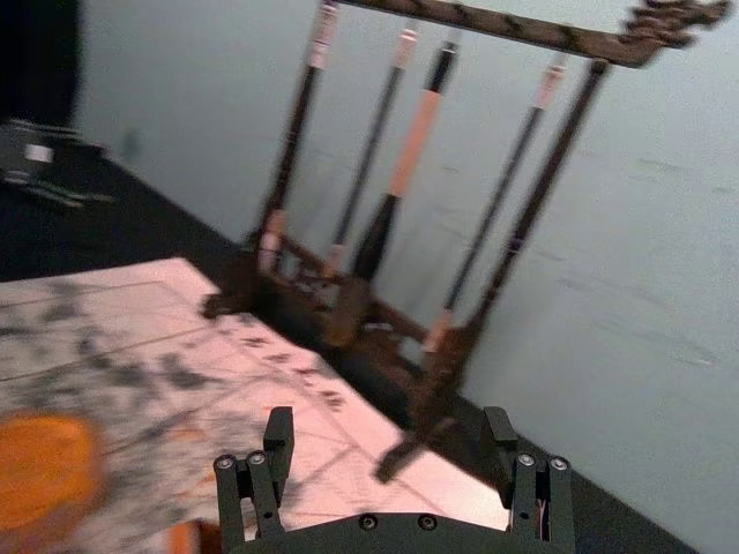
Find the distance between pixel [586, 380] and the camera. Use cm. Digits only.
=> 42.4
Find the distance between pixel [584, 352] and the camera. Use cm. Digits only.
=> 42.2
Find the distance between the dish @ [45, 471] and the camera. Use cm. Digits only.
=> 26.2
